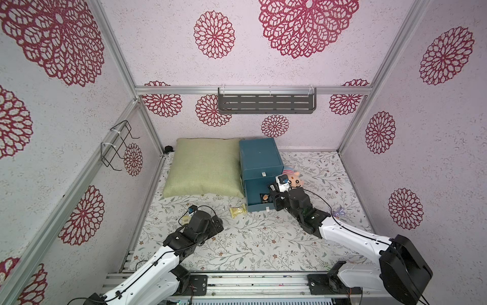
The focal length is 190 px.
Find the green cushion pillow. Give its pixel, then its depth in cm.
(218, 172), 97.6 cm
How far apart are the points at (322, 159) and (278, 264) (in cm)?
70.5
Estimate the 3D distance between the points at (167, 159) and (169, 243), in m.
0.759
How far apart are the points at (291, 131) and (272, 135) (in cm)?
12.0
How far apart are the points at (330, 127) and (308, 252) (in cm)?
74.7
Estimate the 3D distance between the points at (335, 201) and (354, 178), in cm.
26.2
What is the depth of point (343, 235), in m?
0.534
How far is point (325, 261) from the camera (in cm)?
81.6
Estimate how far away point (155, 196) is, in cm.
103.1
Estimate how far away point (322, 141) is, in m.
1.249
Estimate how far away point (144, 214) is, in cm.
97.8
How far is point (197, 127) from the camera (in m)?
1.150
